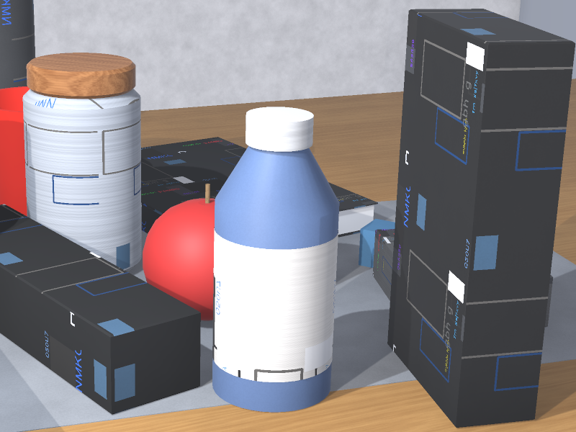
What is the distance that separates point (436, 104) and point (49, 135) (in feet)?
0.760

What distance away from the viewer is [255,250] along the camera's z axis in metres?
0.517

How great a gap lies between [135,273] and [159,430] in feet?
0.628

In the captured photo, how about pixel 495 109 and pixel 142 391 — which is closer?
pixel 495 109

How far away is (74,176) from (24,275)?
9.0 cm

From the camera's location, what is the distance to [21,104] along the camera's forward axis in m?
0.773

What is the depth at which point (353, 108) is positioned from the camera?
3.722ft

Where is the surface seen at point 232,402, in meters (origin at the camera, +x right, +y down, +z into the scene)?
(-0.025, 0.086, 0.545)

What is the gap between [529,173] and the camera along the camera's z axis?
1.640 feet

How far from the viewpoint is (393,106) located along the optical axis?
114.6 cm

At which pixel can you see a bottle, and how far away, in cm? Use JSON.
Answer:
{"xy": [274, 269], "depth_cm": 51.8}

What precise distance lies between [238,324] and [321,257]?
0.048 m

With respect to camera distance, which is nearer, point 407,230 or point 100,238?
point 407,230

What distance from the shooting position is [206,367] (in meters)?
0.582

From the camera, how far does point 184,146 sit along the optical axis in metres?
0.906

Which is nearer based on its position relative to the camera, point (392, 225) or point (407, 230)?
point (407, 230)

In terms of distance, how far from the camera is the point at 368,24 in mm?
4395

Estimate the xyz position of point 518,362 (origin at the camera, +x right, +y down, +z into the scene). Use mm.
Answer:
(103, 65, 528)
